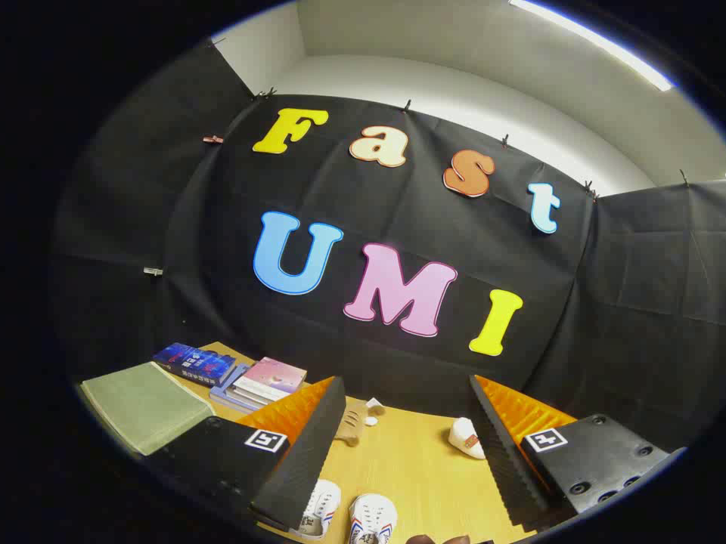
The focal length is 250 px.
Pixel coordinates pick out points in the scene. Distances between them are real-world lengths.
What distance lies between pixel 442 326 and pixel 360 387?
43.4cm

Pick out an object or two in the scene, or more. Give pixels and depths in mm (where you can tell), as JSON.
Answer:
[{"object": "light wooden tabletop", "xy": [411, 461], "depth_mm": 456}, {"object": "pink cover", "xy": [262, 375], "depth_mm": 651}, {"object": "dark blue book", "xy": [193, 363]}, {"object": "flat grey-green fabric-covered slab", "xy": [144, 404]}]

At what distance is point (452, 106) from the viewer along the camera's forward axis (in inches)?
40.09

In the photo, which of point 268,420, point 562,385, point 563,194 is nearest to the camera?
point 268,420

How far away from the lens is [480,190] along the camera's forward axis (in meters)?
0.929

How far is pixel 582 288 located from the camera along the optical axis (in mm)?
864

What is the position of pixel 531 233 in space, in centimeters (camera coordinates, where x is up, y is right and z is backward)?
(21.2, 73.6, -90.9)

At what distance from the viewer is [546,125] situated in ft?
3.234

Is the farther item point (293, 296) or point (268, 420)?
point (293, 296)

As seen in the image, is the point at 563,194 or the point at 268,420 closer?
the point at 268,420

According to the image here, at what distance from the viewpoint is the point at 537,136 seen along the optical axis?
3.221ft

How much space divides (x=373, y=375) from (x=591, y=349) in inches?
39.60

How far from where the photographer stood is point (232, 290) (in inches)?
38.57

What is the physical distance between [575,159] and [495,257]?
1063mm

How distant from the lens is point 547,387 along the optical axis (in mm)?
831

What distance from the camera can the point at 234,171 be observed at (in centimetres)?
103.9

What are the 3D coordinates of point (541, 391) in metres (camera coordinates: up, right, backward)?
(-0.677, 0.841, -0.841)

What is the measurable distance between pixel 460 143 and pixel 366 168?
47.1 centimetres
